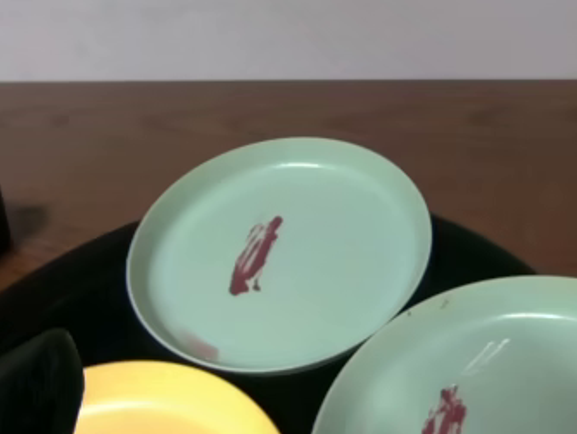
State the lateral offset of the back mint plate at pixel (280, 253) with respect to the gripper tips. Use metres. Just the number. Count left as positive.
Answer:
0.039
Relative to my gripper, is the yellow plate at pixel (166, 422) on the left or the right?
Answer:
left
Distance from the jaw tips to the yellow plate at pixel (166, 422) along the approach axis? Use metres. Just the number.
Answer:
0.116
Depth of the back mint plate at pixel (280, 253) from the viewer? Use metres. Just the number.
Answer:
0.351
